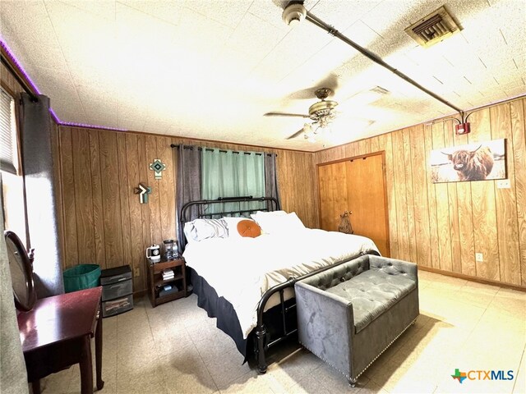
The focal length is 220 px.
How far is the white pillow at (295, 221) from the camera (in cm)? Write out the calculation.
Opposite edges: (290, 212), (300, 229)
Actual size ≈ 32.7 cm
Size in pixels = √((300 - 290)² + (229 - 212)²) = 20 px
Distance from the camera = focal length × actual size / size in pixels = 220 × 32.7 / 20 = 359.7 cm
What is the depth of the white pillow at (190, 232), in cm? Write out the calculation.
Opposite edges: (187, 221), (192, 242)
Actual size ≈ 31.3 cm
Size in pixels = √((192 - 187)² + (242 - 221)²) = 22 px
Distance from the camera = focal length × actual size / size in pixels = 220 × 31.3 / 22 = 313.0 cm
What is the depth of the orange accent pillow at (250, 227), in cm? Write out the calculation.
Opposite edges: (236, 228), (261, 228)
Actual size ≈ 35.9 cm
Size in pixels = 261 - 236 = 25 px
Distance from the camera = focal length × actual size / size in pixels = 220 × 35.9 / 25 = 315.9 cm
